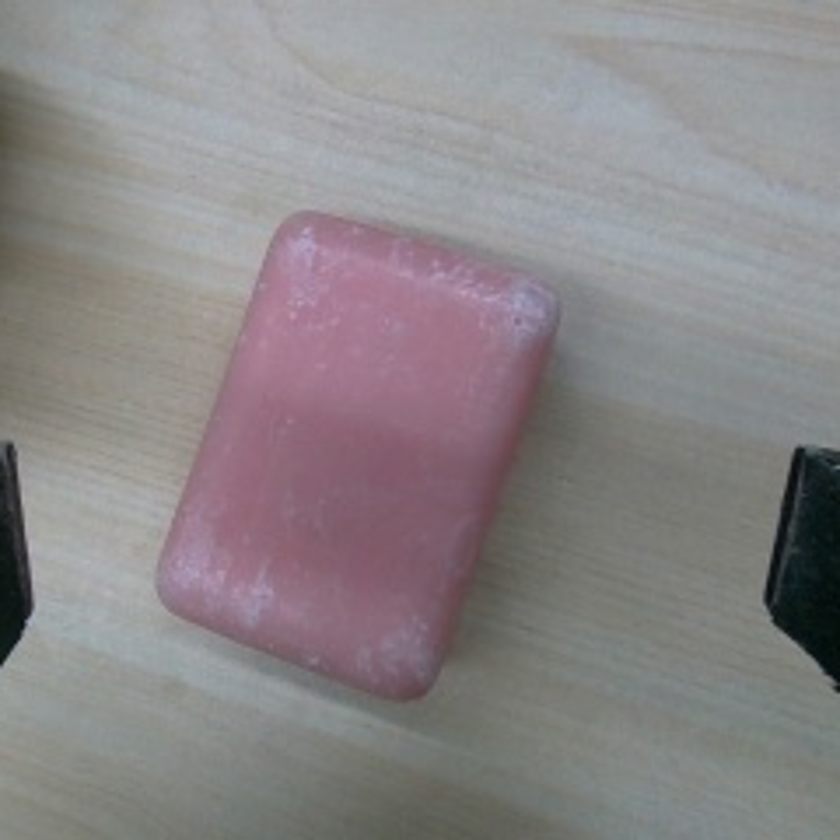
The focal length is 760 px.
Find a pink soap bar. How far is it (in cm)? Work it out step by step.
Location: (393, 344)
Opposite edges: (286, 654), (429, 245)
Size in the image = √((429 - 286)² + (654 - 245)²) = 433 px
Actual size ≈ 7.4 cm
Distance from the camera = focal length · actual size / size in the image = 760 · 7.4 / 433 = 13.0 cm
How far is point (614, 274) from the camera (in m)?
0.152
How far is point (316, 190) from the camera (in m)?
0.163
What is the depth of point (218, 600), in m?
0.130
